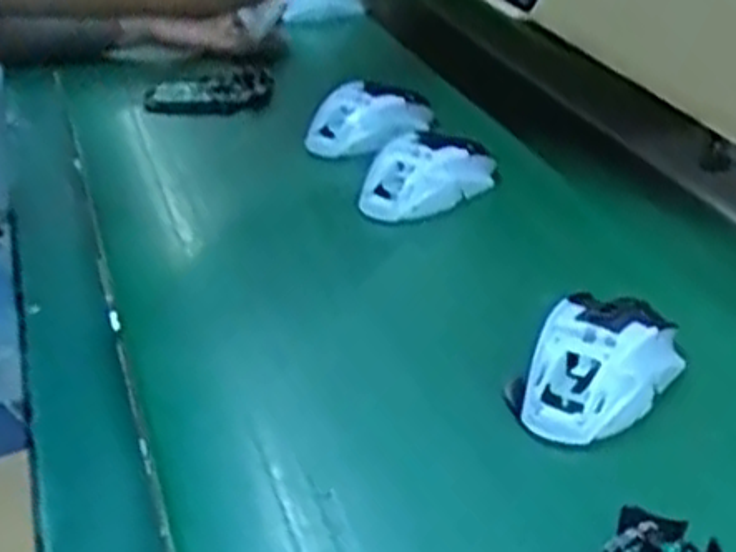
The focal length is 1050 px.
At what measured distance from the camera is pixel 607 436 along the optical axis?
1.648 ft

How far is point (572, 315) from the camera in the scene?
537 mm

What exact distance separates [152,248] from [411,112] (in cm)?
29.9

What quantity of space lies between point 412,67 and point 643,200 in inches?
8.96

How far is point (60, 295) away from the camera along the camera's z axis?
65.0 centimetres

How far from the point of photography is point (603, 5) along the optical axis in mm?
684

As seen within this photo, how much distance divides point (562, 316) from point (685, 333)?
76 millimetres

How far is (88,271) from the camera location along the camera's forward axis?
656mm

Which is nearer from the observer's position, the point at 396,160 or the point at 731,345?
the point at 731,345

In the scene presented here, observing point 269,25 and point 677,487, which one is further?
point 269,25

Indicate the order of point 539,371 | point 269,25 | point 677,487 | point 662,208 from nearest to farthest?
point 677,487 → point 539,371 → point 662,208 → point 269,25

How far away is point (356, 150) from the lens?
31.50 inches

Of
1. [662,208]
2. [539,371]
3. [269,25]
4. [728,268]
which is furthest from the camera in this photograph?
[269,25]

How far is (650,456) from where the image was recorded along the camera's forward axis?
491 mm

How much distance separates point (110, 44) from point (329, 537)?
61.0 cm

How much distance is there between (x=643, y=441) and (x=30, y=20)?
0.546 metres

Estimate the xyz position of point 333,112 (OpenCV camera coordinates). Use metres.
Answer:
(-0.026, -0.125, 0.799)

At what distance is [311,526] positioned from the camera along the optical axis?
1.548ft

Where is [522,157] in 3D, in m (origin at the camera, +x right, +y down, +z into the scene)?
(0.109, -0.084, 0.737)

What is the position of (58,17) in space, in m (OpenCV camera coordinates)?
(-0.238, -0.199, 0.815)

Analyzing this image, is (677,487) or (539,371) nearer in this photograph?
(677,487)

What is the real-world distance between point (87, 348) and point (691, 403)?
33.2 centimetres

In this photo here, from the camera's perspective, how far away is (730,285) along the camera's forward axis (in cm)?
60.4
